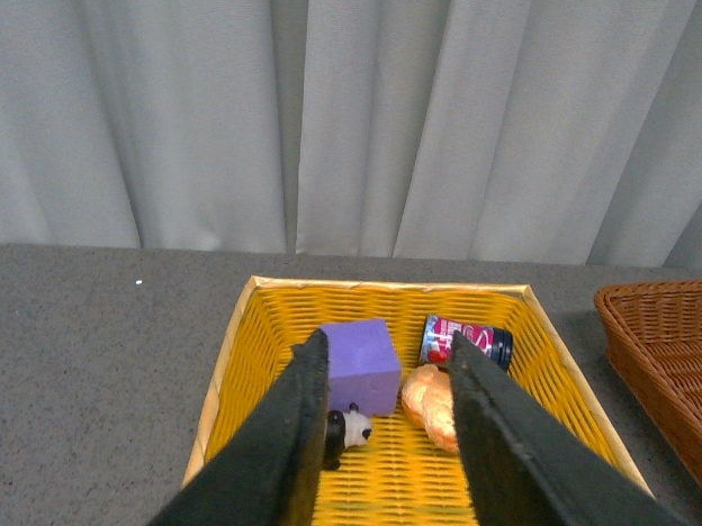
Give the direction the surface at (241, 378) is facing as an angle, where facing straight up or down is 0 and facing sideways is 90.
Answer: 63°
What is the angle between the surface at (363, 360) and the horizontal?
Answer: 1°
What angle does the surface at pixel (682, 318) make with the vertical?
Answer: 25°
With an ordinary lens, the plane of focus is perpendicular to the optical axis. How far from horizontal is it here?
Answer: 54°
